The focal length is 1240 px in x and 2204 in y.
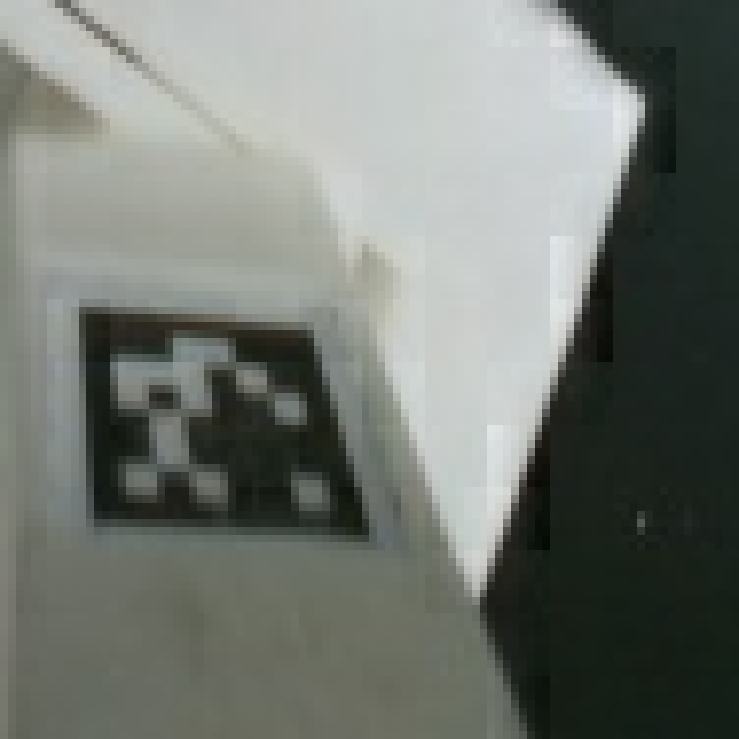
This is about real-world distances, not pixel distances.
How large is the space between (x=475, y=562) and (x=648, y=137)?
4.8cm

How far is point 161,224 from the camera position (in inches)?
4.43

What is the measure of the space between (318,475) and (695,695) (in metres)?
0.119

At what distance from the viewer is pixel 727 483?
0.624 feet

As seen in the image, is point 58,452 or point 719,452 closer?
point 58,452

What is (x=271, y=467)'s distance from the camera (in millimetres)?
92

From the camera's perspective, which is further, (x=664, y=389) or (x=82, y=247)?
(x=664, y=389)

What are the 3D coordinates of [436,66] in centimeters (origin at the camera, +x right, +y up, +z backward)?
(0.7, 1.7, -12.8)

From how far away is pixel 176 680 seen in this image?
0.250ft

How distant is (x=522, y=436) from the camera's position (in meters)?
0.142

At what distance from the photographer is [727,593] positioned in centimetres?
19.5

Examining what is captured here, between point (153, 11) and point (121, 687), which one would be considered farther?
point (153, 11)

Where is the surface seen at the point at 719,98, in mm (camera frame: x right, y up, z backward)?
(46, 21, -174)

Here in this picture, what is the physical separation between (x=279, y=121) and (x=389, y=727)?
54 millimetres

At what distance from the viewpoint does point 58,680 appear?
0.074 m

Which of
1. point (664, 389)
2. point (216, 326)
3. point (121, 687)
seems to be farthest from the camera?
point (664, 389)

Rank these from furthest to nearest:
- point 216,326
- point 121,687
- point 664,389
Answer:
point 664,389, point 216,326, point 121,687

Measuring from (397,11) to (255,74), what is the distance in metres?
0.015

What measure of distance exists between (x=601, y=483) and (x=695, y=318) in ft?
0.060

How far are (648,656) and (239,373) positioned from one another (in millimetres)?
110

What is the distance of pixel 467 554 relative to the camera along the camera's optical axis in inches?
5.65

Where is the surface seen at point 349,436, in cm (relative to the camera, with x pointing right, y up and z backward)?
(-0.2, -0.3, -9.7)

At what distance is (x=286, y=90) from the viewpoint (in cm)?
12.4
